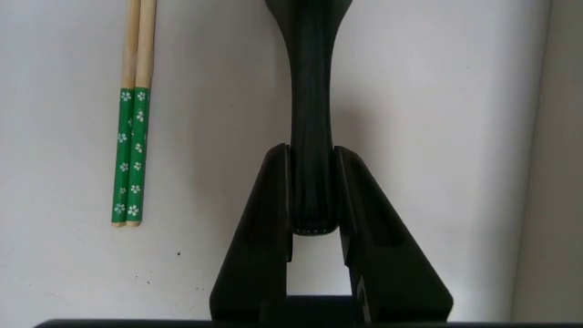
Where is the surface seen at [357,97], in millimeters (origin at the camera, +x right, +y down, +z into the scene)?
(39, -38, 174)

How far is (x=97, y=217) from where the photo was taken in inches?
6.61

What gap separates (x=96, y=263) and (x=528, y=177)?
25.0 cm

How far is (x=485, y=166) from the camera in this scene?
17.2cm

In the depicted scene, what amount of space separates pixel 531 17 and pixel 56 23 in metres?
0.271

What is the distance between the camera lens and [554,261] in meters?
0.149

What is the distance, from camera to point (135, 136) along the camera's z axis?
0.540ft

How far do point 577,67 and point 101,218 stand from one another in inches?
10.24

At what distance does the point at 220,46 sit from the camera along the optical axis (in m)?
0.176

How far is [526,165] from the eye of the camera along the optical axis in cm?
16.7

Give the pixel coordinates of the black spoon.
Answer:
[310, 91]

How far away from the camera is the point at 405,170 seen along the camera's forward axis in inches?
6.80

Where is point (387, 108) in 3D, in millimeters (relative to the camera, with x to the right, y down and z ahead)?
(57, -32, 174)

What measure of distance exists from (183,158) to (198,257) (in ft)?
0.187

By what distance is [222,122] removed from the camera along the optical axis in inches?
6.83
